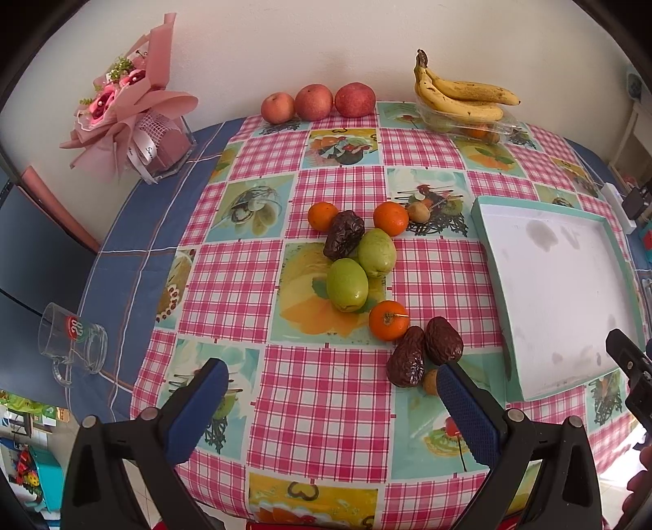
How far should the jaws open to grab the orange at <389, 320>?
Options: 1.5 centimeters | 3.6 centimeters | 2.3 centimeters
3.6 centimeters
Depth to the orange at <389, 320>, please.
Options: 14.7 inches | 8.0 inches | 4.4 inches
8.0 inches
